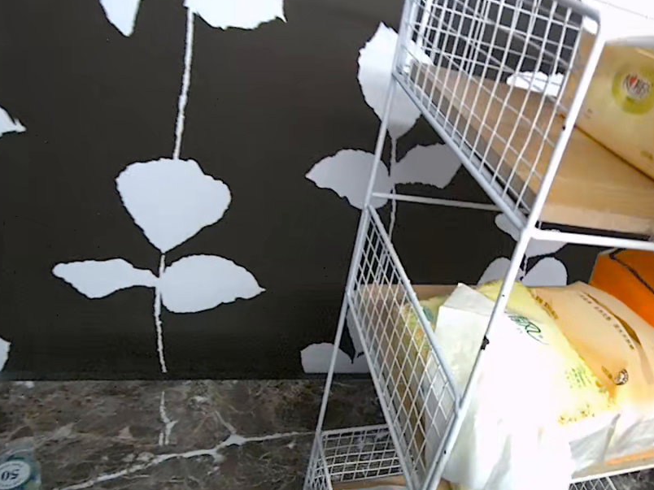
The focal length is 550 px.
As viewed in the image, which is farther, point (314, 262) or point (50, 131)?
point (314, 262)

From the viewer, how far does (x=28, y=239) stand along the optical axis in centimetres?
60.8

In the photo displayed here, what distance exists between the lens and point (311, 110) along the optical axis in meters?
0.57

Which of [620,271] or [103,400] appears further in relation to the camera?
[103,400]

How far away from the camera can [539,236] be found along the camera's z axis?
20.8cm

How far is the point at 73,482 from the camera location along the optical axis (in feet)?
1.82

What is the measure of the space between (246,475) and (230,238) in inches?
9.14

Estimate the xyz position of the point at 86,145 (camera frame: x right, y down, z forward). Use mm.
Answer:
(-205, -81, 566)

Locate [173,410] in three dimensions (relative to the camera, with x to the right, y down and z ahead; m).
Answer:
(-0.156, 0.170, 0.636)

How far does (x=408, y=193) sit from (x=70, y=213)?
332 mm

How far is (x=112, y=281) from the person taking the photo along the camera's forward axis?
641 mm

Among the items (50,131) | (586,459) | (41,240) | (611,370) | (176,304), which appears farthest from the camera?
(176,304)

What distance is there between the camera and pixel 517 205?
8.56 inches

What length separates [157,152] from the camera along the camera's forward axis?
1.887 feet

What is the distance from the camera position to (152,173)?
1.924 feet

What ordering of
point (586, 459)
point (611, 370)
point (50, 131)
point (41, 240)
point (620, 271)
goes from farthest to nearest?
point (41, 240) → point (50, 131) → point (620, 271) → point (611, 370) → point (586, 459)

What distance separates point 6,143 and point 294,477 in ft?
1.27

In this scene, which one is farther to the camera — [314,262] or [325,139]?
[314,262]

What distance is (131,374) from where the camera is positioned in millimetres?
686

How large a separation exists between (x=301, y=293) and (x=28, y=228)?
266mm

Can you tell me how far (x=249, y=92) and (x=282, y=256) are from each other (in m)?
0.18

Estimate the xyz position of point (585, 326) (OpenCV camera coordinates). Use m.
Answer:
(0.173, 0.051, 0.338)

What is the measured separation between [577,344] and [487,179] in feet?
0.52
